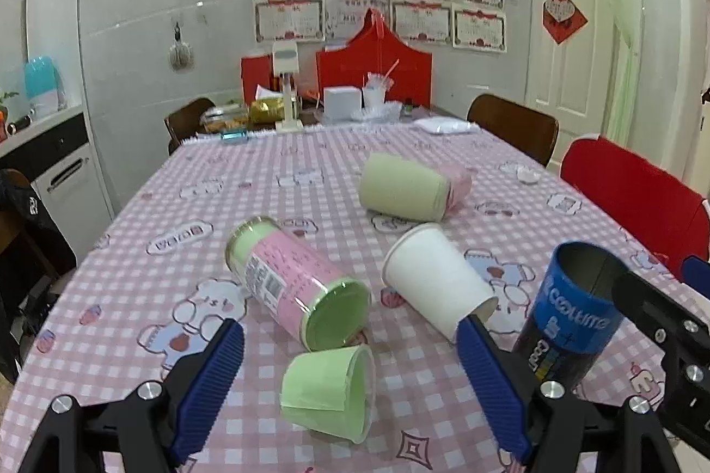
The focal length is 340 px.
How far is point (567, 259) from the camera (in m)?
0.191
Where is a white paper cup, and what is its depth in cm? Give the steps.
Position in the image: (426, 268)
Endpoints: (412, 306), (466, 261)
Apparent size = √((466 − 412)² + (306 − 261)²) = 70 px
Real size ≈ 5.7 cm
Distance = focal length × real size ÷ apparent size = 340 × 5.7 ÷ 70 = 27.7 cm
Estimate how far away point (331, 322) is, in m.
0.241
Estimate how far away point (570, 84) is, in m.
1.767
